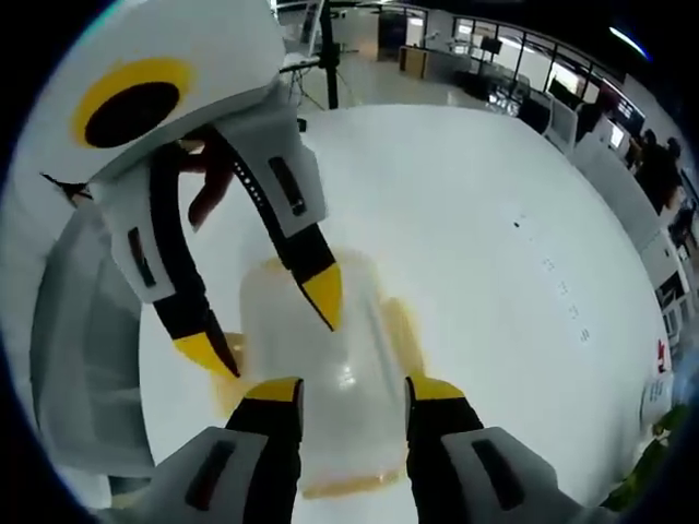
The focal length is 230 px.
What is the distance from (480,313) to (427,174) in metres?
0.246

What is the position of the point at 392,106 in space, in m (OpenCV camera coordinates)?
(0.114, -0.465, 0.541)

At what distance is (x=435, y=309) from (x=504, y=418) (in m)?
0.149

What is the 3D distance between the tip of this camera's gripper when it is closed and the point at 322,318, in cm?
3.9

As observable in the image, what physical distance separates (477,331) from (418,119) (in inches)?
20.74

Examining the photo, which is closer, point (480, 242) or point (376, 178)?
point (480, 242)

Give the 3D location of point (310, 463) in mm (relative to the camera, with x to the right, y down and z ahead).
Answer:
(-38, 179, 154)

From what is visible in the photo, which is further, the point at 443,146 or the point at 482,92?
the point at 482,92

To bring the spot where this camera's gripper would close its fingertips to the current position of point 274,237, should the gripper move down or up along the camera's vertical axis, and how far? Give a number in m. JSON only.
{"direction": "up", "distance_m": 0.069}

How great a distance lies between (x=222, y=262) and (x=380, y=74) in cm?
443.7

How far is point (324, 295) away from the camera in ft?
0.385

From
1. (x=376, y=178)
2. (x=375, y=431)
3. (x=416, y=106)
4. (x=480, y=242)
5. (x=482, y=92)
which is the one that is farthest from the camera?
(x=482, y=92)

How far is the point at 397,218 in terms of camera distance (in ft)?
0.982

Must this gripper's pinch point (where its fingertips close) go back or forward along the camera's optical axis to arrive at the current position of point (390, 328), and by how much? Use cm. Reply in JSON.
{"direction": "forward", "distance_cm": 9.7}

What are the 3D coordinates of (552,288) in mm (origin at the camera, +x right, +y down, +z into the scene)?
(284, 29, 239)

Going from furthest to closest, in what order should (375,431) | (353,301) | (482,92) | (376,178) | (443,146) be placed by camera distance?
(482,92)
(443,146)
(376,178)
(353,301)
(375,431)

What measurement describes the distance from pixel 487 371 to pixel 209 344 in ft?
0.800

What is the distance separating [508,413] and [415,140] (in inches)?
19.45

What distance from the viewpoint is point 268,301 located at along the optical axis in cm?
24.1

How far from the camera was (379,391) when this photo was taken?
19.2 centimetres

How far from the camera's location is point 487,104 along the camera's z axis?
2710mm

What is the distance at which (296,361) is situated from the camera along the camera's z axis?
208mm

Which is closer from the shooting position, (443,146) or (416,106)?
(443,146)

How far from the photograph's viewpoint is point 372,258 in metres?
0.268

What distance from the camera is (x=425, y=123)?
1.558 ft

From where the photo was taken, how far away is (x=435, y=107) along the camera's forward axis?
0.559 m

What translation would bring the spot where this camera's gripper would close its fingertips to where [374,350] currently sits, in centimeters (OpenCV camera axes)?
(0.9, 2.4, 8.5)
